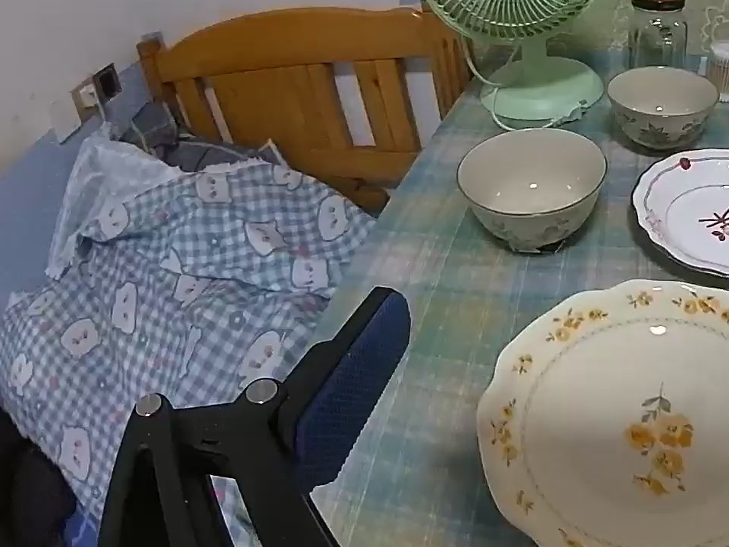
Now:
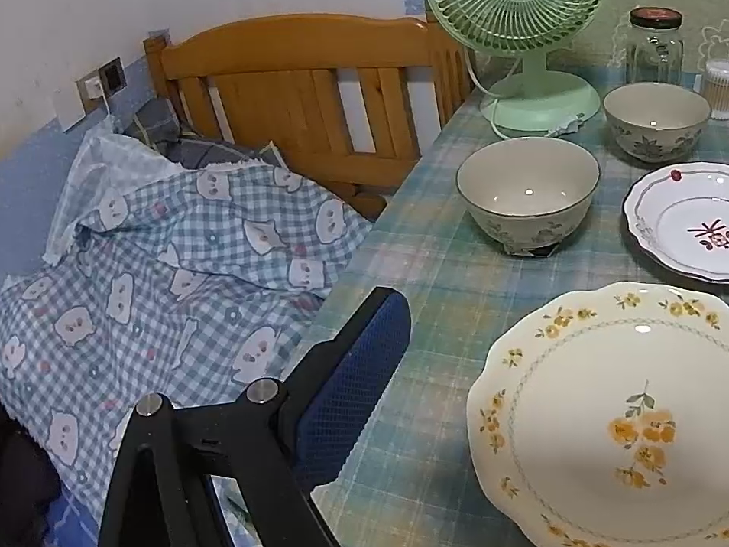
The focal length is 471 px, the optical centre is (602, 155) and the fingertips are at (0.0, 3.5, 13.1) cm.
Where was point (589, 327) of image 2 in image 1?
[601, 328]
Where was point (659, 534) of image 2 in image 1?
[679, 543]
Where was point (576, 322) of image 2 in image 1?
[587, 324]
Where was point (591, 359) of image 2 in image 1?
[604, 362]
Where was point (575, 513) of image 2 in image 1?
[592, 524]
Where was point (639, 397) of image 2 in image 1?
[655, 400]
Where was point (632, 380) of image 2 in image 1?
[647, 383]
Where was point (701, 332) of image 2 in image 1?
[717, 330]
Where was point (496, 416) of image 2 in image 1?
[507, 427]
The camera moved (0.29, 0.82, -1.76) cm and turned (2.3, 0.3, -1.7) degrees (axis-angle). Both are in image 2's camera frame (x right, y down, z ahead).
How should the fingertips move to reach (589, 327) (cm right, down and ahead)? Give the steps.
In image 1: (601, 328)
Lens distortion: small
With the camera's turn undone = (601, 328) rotated by (-2.3, -0.3, 1.7) degrees = (593, 350)
Disparity in y = 350 - 327 = 23 px
Pixels from centre = 350 - 155 = 195 px
Depth = (focal length × move down - pixels from centre × move ahead) / disparity = (471 × 0.82 - 195 × (-1.76)) / 23 = (386.22 - (-343.2)) / 23 = 729.42 / 23 = 31.7 cm
Right of the camera ≈ -0.9 cm
Down from the camera ≈ 12.1 cm
Offset = (right, down, depth) - fingertips = (-0.9, 12.1, 31.7) - (0.0, 3.5, 13.1) = (-0.9, 8.6, 18.6) cm
Between the fingers? no
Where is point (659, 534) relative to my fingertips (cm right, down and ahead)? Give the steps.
In image 1: (679, 543)
Lens distortion: too large to triangulate
Estimated depth ≈ 19.7 cm
Right of the camera ≈ 3.1 cm
Down from the camera ≈ 20.9 cm
Offset = (right, down, depth) - fingertips = (3.1, 20.9, 19.7) - (0.0, 3.5, 13.1) = (3.1, 17.4, 6.6) cm
Between the fingers? no
